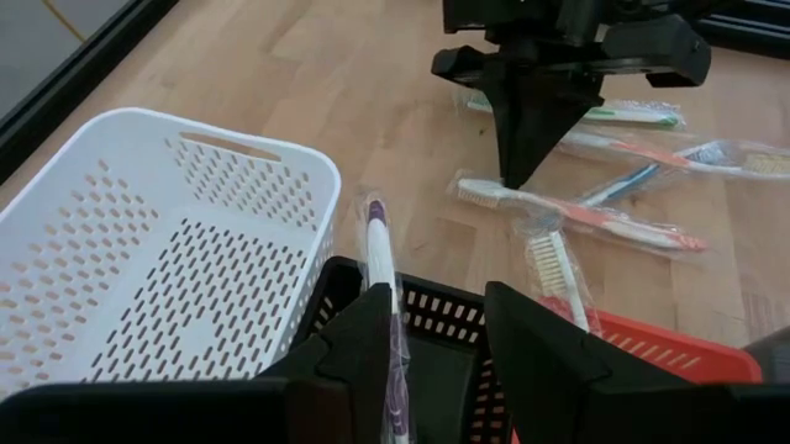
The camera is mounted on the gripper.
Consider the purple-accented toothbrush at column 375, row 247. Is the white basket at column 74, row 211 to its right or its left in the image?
Left.
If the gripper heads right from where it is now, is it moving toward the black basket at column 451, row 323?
Yes.
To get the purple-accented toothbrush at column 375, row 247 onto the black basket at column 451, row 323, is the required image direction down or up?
Down.
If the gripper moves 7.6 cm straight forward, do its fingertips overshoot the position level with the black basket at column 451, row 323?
No.
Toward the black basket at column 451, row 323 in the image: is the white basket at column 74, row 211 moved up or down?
Down.
